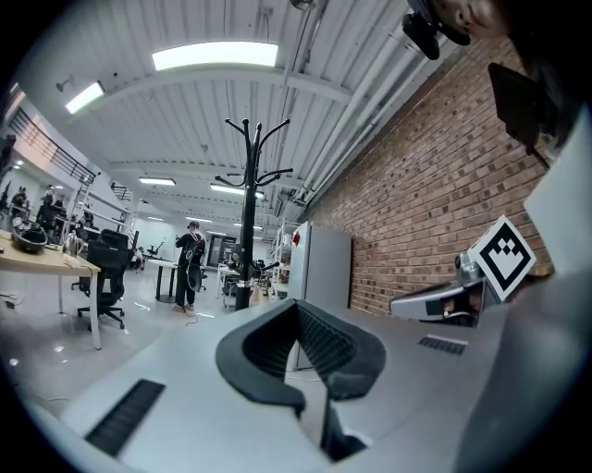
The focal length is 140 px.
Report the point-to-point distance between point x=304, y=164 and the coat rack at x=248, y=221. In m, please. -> About 2.47 metres.
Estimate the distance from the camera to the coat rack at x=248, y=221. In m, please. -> Maybe 0.51 metres.
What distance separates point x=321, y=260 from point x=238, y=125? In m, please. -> About 2.22 metres apart.
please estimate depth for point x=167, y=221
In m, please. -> That's 3.88 metres.
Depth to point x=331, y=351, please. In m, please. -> Roughly 0.07 metres from the viewpoint.
